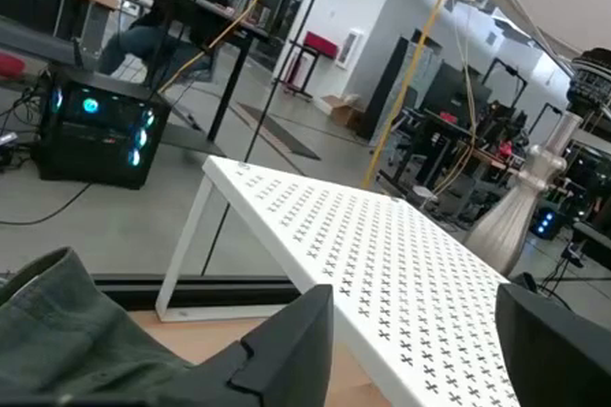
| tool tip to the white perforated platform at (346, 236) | 17.9 centimeters. |
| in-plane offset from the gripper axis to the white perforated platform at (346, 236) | Left 2.8 centimeters, then down 5.1 centimeters. |
